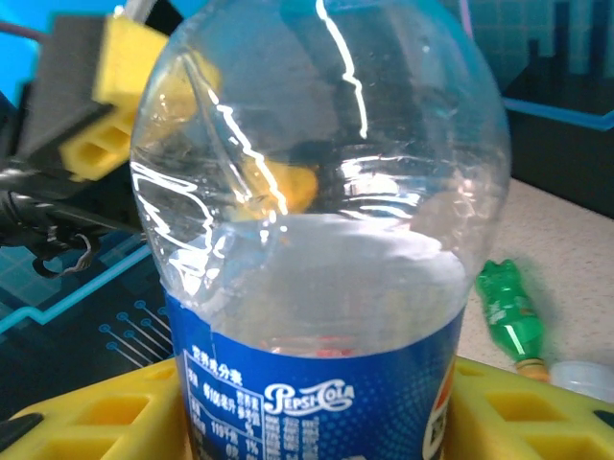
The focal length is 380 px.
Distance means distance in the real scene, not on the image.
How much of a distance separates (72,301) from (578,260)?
765 mm

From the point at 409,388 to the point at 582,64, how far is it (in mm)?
548

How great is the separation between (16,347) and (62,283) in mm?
139

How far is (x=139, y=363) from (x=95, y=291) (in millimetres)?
187

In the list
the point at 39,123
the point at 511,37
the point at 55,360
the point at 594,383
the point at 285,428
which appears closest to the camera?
the point at 285,428

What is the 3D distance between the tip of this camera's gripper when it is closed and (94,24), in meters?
0.132

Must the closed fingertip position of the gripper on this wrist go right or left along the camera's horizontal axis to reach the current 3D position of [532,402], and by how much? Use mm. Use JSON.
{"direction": "right", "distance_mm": 41}

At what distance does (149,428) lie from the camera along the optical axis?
62 millimetres

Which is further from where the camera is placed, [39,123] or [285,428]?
[39,123]

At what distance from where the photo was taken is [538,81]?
0.511 m

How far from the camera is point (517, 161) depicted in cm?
63.6

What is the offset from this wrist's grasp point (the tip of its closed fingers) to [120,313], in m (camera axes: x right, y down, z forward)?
(-0.329, 0.105, 0.558)

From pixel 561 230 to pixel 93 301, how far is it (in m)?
0.748

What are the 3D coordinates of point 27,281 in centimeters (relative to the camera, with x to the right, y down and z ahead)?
(-42.7, 7.2, 56.4)

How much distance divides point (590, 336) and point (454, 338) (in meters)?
0.496

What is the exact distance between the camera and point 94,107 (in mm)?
117

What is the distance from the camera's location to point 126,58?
12.0cm

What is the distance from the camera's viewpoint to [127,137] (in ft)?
0.438

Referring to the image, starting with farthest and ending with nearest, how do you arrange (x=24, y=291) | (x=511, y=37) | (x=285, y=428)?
(x=24, y=291)
(x=511, y=37)
(x=285, y=428)

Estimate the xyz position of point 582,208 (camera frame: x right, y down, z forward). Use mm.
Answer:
(416, -39, 564)

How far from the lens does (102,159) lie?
0.137 meters

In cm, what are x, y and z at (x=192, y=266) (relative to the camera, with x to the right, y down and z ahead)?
(-1.9, 0.5, 6.2)

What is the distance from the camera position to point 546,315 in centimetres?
47.6

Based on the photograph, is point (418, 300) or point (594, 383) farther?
point (594, 383)

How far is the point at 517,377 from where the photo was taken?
7.5 centimetres

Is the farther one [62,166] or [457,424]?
[62,166]

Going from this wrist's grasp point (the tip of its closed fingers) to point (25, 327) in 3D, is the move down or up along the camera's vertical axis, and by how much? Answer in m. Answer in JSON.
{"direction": "down", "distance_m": 0.115}
